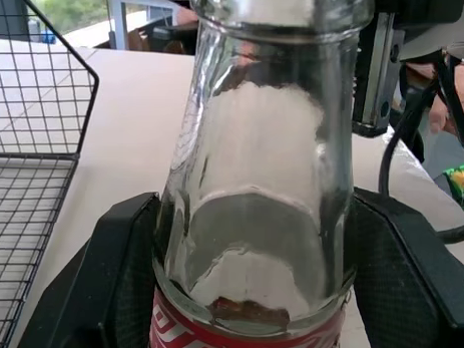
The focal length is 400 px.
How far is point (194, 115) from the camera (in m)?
0.08
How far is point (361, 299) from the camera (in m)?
0.09
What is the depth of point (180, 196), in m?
0.08
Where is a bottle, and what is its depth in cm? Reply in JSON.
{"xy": [277, 46], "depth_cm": 6.9}
